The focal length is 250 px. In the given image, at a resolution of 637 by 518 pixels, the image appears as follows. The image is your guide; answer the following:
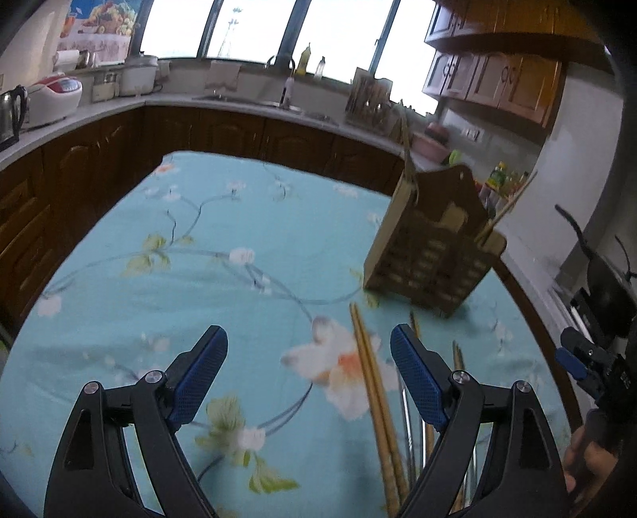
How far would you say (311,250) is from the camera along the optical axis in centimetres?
33.1

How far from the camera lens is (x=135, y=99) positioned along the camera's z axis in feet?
3.08

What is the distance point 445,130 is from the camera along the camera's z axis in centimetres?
134.3

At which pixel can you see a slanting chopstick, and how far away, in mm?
(506, 211), 238 mm

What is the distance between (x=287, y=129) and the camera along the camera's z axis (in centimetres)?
108.4

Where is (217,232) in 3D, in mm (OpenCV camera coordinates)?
(-115, -38, 302)

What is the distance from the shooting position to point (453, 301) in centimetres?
28.4

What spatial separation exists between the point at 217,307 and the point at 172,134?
125.7cm

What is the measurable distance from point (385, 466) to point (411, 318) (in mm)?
181

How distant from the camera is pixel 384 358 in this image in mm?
225

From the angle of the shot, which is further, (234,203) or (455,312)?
(234,203)

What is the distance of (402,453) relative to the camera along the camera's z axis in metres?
0.15

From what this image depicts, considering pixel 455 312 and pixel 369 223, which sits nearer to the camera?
pixel 455 312

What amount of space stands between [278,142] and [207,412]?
1210mm

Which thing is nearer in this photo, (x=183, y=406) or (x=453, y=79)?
(x=183, y=406)

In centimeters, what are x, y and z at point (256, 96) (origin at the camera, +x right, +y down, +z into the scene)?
(-34.5, -113.3, 138.6)

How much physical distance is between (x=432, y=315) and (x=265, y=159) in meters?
1.13

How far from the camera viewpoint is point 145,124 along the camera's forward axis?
97.5cm
